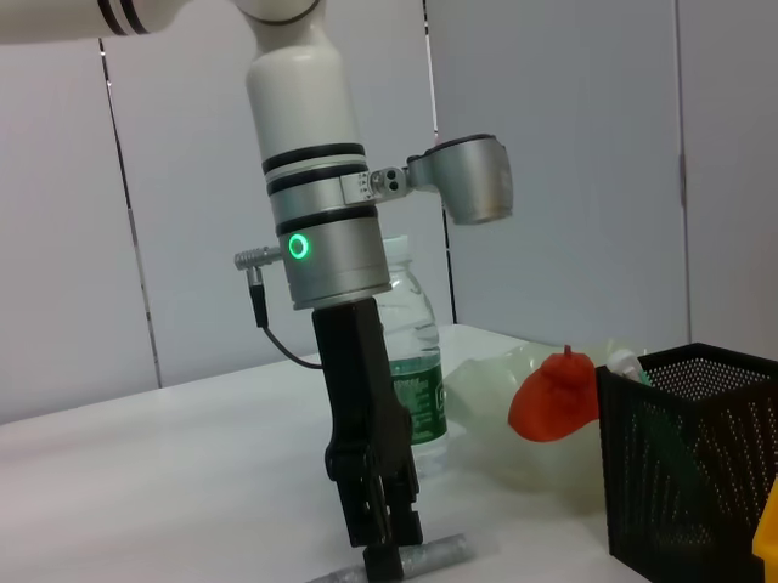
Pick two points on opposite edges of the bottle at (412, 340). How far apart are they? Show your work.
Real span ≈ 17.9 cm
Endpoints: (391, 238), (439, 472)
Span in the image = √((439 − 391)² + (472 − 238)²) = 239 px
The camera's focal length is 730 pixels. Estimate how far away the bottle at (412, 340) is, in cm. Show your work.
Depth = focal length × real span / span in the image = 730 × 17.9 / 239 = 54.7 cm
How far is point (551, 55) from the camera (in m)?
0.78
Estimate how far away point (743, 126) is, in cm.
59.9
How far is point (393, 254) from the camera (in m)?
0.52
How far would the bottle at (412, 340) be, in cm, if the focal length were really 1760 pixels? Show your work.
Depth = focal length × real span / span in the image = 1760 × 17.9 / 239 = 131.8 cm
